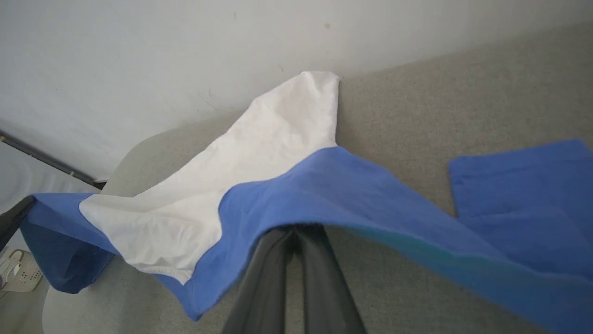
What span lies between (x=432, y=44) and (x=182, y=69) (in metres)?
0.538

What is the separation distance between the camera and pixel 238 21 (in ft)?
1.395

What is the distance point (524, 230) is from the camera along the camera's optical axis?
0.473 ft

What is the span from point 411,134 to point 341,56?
0.869 ft

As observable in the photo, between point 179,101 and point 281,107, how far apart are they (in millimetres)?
426

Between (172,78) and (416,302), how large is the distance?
26.26 inches

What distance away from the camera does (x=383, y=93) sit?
29.9cm

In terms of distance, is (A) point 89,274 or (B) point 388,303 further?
(A) point 89,274

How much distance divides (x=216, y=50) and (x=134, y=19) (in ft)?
0.591

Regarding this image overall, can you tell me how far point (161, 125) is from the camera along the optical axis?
0.762 meters

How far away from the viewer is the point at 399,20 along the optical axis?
36.3 cm

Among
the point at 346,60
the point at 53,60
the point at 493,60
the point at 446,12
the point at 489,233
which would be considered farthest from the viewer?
the point at 53,60

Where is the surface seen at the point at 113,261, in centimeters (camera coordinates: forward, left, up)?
(38.0, 30.9, -16.1)

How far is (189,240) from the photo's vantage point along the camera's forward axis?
0.256 m

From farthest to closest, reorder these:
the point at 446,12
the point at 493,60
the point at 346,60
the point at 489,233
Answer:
the point at 346,60
the point at 446,12
the point at 493,60
the point at 489,233

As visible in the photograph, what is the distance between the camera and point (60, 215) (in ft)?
0.872

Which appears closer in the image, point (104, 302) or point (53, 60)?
point (104, 302)

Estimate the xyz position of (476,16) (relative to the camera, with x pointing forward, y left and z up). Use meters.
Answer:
(0.332, -0.275, 0.227)

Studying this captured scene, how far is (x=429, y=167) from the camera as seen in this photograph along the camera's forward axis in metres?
0.214

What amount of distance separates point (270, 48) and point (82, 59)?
1.752 feet

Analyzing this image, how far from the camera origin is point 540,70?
22.0 centimetres

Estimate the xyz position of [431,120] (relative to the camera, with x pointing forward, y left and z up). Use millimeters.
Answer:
(243, -145, 49)

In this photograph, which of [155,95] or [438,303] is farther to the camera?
[155,95]
